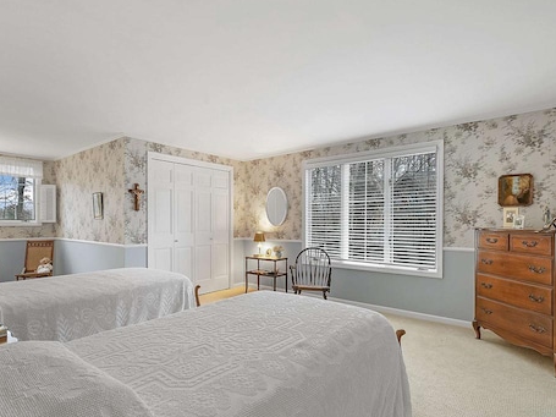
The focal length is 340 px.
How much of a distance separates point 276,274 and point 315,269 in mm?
711

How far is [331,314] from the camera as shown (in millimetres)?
1932

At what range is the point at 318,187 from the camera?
18.1ft

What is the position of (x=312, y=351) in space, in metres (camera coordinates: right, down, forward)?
(0.14, 0.61, 1.44)

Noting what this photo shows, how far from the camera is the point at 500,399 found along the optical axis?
2.54 m

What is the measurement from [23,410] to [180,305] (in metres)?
2.72

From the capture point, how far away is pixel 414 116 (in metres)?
4.08

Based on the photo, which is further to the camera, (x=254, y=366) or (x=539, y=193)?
(x=539, y=193)

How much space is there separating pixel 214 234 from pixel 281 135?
7.30 feet

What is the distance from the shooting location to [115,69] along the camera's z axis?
2649 millimetres

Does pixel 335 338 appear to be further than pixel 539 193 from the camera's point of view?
No

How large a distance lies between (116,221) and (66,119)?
150 centimetres

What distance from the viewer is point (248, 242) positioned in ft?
21.2

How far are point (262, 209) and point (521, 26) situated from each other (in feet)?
14.5

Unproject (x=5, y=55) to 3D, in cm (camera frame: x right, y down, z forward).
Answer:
(-200, -111, 238)

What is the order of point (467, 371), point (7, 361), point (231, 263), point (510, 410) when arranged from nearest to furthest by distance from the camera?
point (7, 361) < point (510, 410) < point (467, 371) < point (231, 263)

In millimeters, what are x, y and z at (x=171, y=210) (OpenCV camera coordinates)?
(-1692, 46, 5232)

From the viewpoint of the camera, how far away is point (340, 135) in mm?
4777

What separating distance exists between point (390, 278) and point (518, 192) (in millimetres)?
1739

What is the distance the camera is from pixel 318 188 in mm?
5526

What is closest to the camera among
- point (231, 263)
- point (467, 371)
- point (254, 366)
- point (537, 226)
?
point (254, 366)

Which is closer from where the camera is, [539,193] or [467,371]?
[467,371]

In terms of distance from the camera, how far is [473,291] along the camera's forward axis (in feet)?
13.7
